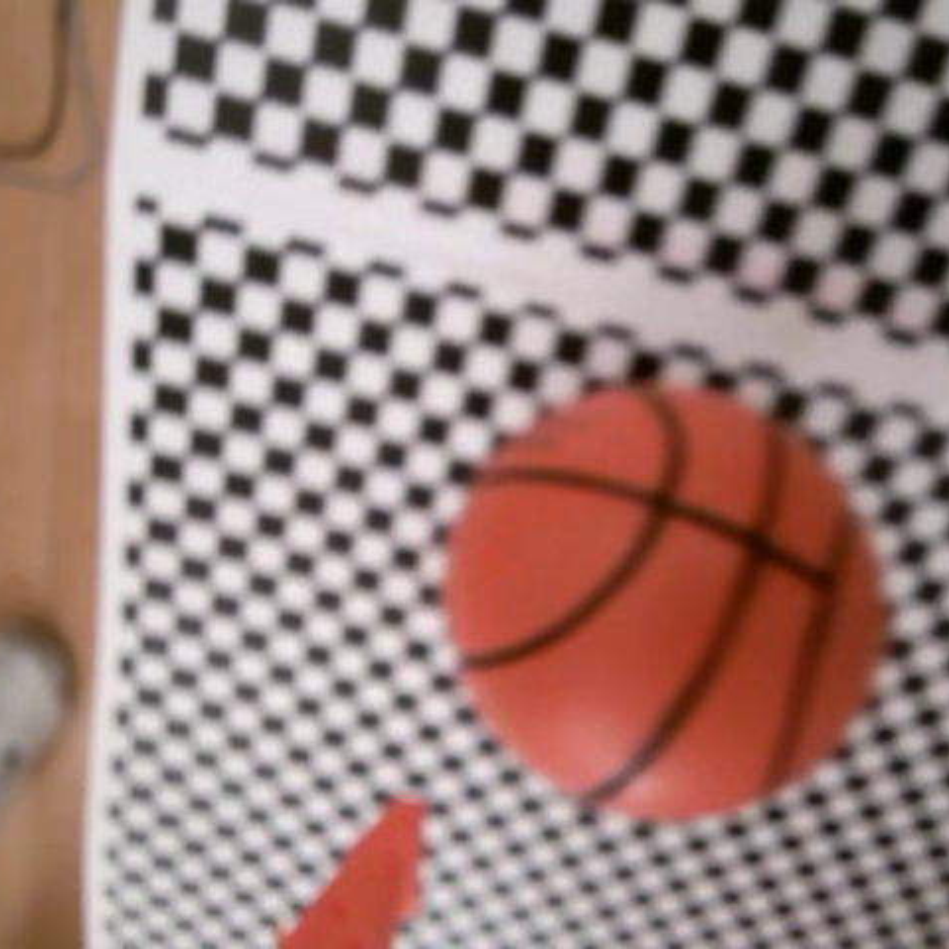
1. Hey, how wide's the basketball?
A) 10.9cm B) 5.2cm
B
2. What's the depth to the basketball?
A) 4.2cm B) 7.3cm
B
